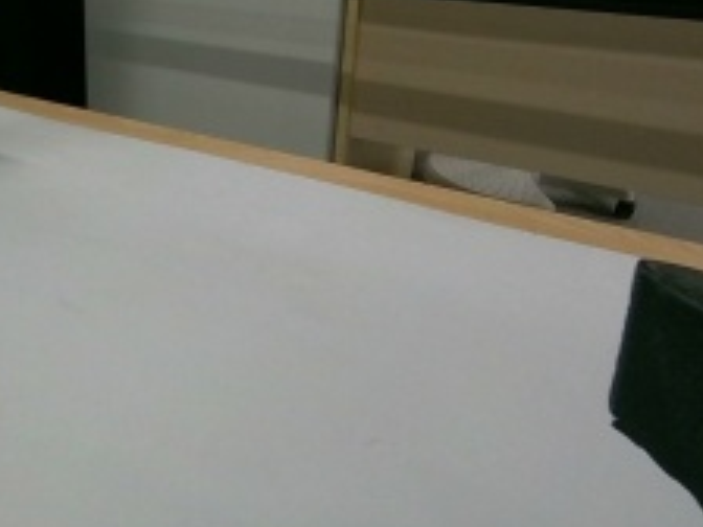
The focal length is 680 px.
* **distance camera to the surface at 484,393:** 0.9 ft
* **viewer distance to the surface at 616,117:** 4.5 ft
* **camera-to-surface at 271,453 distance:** 0.8 ft
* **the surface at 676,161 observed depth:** 4.5 ft
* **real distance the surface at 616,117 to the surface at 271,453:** 4.2 ft
